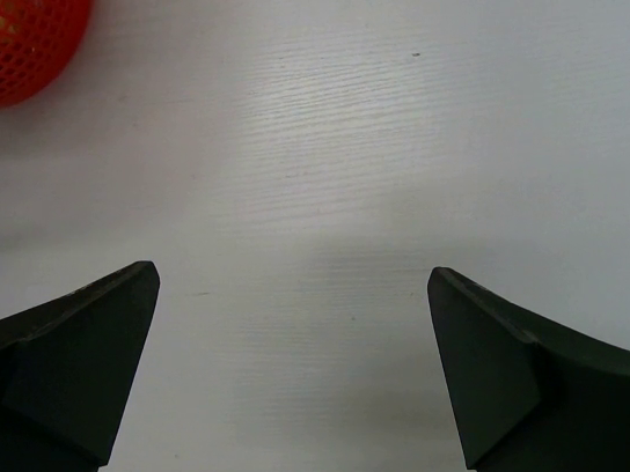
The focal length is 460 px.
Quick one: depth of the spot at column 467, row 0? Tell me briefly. It's roughly 10.8 inches from the lens.
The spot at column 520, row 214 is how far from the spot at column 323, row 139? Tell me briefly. It's about 5.1 inches.
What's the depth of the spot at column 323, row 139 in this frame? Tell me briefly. 11.5 inches or so.
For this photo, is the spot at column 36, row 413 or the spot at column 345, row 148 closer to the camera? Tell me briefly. Should be the spot at column 36, row 413.
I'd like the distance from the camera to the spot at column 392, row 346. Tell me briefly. Looks like 11.5 inches.
